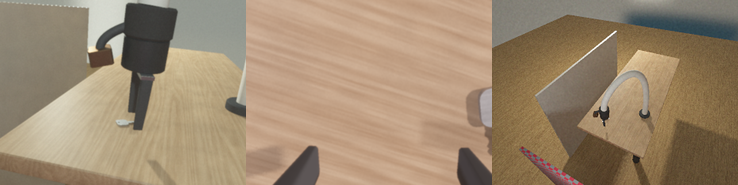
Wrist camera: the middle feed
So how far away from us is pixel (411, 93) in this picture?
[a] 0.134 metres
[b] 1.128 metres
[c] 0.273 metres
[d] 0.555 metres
a
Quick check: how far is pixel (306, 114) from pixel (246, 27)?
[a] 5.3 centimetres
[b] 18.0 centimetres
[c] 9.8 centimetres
a
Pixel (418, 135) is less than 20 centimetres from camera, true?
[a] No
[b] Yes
b
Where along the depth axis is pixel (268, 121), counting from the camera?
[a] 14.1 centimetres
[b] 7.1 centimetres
a
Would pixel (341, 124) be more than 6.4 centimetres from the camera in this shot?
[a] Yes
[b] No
a
